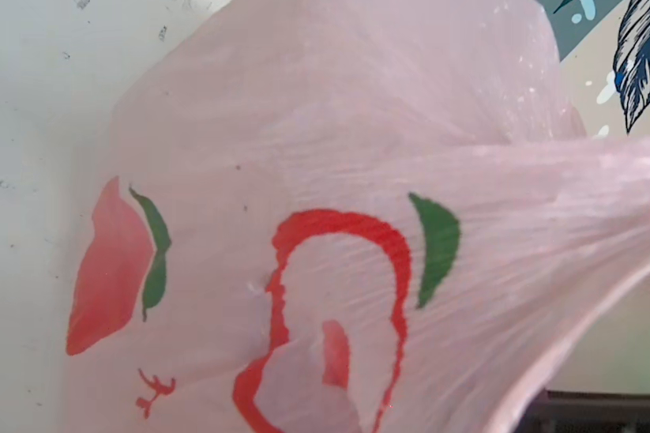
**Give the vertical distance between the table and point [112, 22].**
0.0 centimeters.

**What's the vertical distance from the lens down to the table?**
22.9 centimeters.

